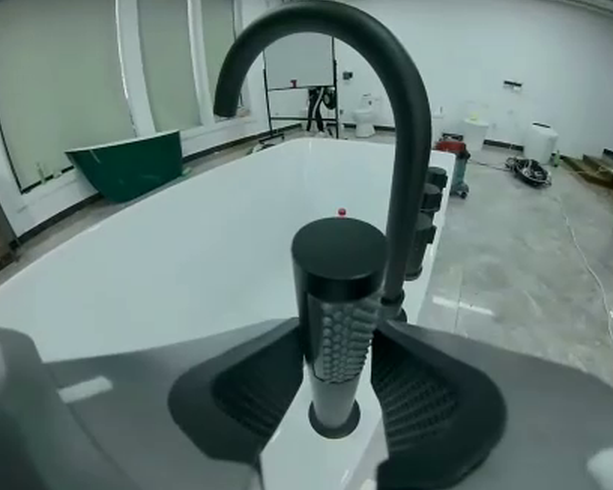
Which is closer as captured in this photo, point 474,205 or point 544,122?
point 474,205

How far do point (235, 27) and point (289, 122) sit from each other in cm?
211.3

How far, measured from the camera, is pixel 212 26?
2.555 meters

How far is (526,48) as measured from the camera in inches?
63.62

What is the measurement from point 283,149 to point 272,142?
301.9cm

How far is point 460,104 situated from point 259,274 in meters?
4.051

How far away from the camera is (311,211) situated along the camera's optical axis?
111.2 centimetres

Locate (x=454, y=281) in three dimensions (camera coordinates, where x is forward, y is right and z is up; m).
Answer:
(0.974, 0.710, -0.202)

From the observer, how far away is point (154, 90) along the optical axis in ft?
8.082

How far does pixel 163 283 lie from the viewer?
2.248 ft

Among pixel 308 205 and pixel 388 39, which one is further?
pixel 308 205

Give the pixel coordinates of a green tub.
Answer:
(131,163)

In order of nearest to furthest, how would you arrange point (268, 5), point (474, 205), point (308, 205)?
point (308, 205) < point (474, 205) < point (268, 5)

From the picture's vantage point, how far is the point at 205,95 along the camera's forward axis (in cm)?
297.5

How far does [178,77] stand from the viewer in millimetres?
2616

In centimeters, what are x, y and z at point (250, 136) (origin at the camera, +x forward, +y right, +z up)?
(394.2, -110.1, 199.0)

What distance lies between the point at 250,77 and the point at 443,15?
3479mm

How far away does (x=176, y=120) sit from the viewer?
9.614ft
